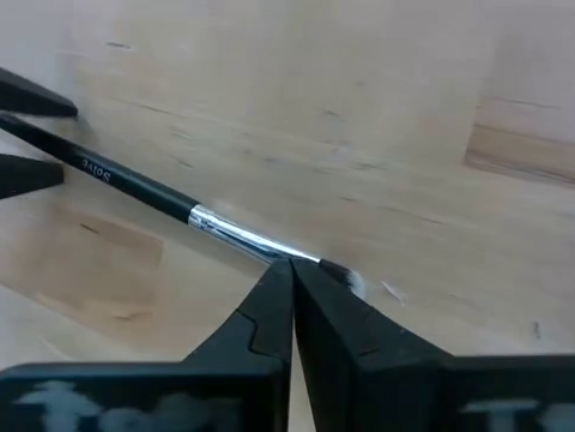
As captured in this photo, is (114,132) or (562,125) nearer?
(562,125)

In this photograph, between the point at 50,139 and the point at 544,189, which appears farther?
the point at 50,139

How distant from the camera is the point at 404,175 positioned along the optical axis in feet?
0.310

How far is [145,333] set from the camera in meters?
0.124

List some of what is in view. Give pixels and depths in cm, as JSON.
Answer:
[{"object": "silvery shaft", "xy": [240, 238], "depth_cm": 10.7}]

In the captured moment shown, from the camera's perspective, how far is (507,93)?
86 mm

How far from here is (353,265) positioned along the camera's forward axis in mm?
101

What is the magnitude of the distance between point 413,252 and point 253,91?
58 millimetres

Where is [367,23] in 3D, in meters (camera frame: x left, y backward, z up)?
(-0.019, -0.092, 0.045)

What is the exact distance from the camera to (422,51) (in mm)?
90

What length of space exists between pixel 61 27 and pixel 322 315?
0.119m

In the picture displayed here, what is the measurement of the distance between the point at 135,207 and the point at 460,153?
92 millimetres

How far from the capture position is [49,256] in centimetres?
13.2

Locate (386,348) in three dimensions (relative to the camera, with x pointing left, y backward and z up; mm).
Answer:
(-15, -62, -21)

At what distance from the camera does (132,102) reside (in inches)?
4.47

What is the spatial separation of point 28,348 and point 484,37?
17.8 centimetres

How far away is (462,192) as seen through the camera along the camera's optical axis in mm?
91
